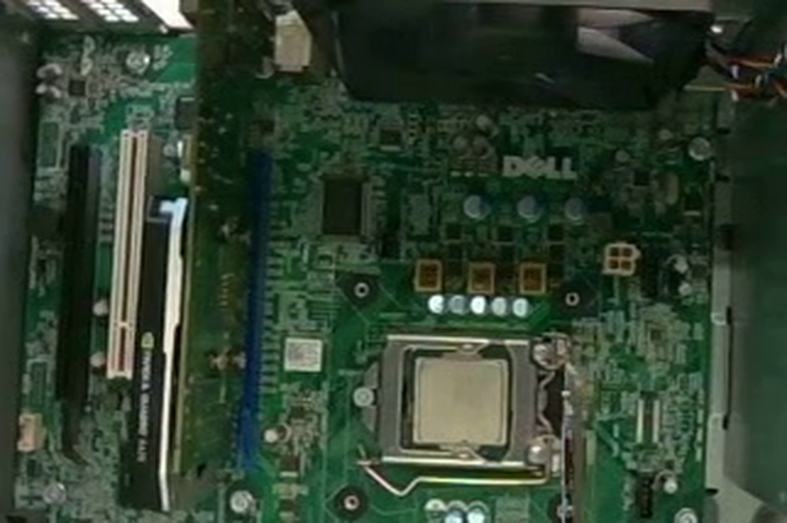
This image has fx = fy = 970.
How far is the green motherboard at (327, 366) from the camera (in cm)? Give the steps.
True size ~ 24.2 cm
Endpoints: (26, 343), (706, 396)
Apparent size = sqrt((706 - 26)**2 + (396 - 343)**2) = 682 px
Depth = focal length * true size / apparent size = 970 * 24.2 / 682 = 34.4 cm
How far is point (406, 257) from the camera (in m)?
0.34
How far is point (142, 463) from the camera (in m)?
0.27
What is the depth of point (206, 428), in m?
0.29
